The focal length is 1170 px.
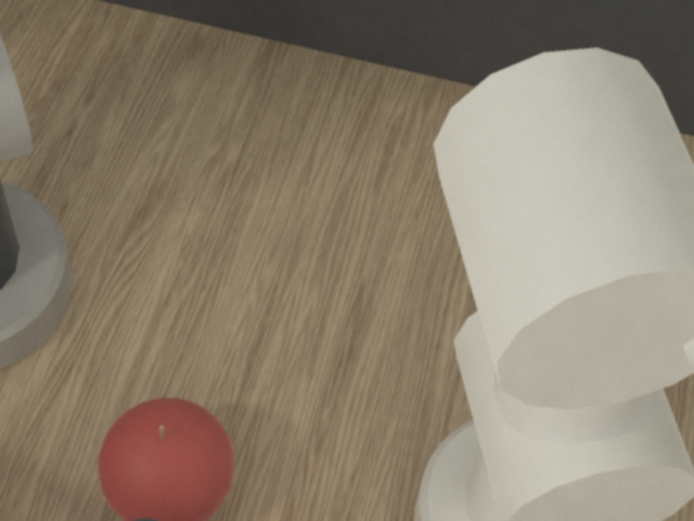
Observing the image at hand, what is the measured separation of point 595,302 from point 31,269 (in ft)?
1.39

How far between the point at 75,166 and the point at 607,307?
0.50 metres

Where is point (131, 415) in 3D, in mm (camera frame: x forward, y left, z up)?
(620, 114, -82)

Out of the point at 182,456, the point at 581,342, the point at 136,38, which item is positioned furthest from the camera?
the point at 136,38

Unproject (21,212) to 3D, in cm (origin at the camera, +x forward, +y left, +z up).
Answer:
(72.3, 20.1, 3.0)

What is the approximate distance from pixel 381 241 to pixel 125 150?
0.19m

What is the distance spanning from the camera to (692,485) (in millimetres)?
517

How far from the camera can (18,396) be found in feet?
2.26

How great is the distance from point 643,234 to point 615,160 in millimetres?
31

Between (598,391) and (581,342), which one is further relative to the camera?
(598,391)

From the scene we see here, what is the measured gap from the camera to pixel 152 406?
24.48 inches

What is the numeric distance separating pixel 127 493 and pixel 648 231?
0.34 meters

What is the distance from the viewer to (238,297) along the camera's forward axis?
0.74 metres

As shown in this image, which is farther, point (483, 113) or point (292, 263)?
point (292, 263)

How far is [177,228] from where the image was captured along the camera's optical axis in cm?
76.7

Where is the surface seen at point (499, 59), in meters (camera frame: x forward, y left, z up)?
(0.831, -0.108, 0.143)

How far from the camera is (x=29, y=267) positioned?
700 mm

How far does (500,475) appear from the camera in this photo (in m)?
0.52

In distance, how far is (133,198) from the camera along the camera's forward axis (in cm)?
77.9

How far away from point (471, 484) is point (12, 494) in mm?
255

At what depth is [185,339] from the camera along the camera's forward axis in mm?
719

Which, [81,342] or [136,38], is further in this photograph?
[136,38]

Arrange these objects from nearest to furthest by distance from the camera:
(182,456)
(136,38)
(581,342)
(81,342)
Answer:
(581,342) → (182,456) → (81,342) → (136,38)
